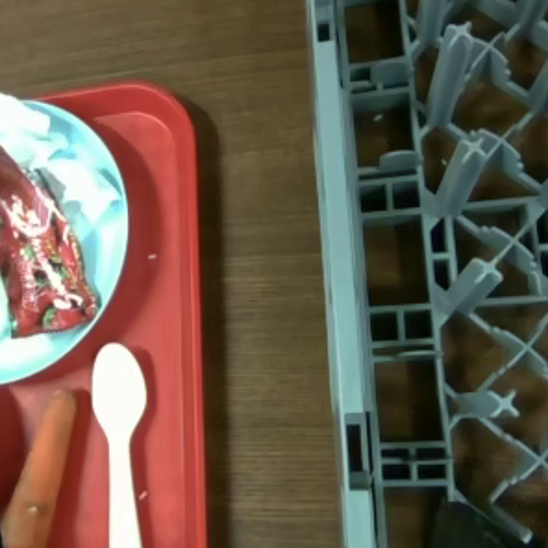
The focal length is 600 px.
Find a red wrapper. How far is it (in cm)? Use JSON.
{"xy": [37, 247], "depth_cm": 37.0}
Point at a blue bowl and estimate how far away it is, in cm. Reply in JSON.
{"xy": [8, 360], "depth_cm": 37.7}
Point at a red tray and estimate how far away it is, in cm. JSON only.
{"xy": [132, 113], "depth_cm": 39.0}
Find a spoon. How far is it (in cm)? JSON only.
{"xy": [119, 386], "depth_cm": 35.4}
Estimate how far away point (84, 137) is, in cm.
37.1
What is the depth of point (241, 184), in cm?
36.8
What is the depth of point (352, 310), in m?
0.240
